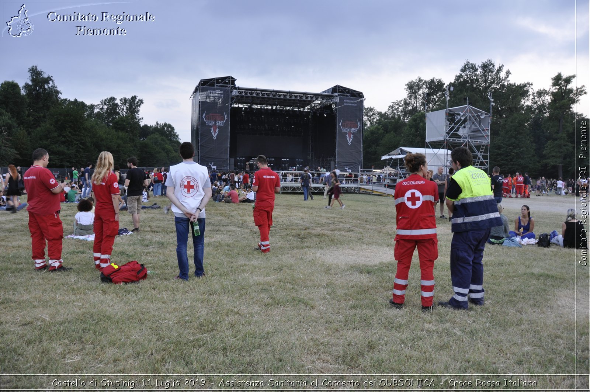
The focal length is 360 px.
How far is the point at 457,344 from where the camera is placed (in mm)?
3109

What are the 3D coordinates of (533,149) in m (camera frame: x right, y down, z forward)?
(29.62, -5.73, 45.06)

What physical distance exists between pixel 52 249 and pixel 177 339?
3.01m

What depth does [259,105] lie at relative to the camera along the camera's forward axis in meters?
33.5

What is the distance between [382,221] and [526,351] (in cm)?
838

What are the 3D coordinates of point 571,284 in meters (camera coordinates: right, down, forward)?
(3.72, 1.19, 4.89)

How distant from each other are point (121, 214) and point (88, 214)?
3944mm

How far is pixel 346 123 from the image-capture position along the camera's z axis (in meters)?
29.3

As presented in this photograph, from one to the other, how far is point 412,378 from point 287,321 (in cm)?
132

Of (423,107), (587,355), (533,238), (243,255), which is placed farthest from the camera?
(423,107)

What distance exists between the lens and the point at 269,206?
21.4ft

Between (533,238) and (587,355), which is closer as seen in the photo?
(587,355)

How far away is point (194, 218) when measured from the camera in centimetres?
458

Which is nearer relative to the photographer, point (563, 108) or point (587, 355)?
point (587, 355)

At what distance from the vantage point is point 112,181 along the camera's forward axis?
16.3 feet

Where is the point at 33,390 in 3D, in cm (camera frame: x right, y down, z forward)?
(-170, 126, 236)

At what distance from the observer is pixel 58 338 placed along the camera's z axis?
3.04 metres

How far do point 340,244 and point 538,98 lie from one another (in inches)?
2215

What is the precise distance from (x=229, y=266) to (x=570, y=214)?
7.15 meters

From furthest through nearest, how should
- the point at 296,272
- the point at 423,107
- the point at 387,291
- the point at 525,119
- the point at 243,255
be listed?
the point at 423,107, the point at 525,119, the point at 243,255, the point at 296,272, the point at 387,291

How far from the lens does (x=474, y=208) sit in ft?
12.6

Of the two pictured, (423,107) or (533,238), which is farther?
(423,107)

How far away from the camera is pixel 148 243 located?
23.6 ft
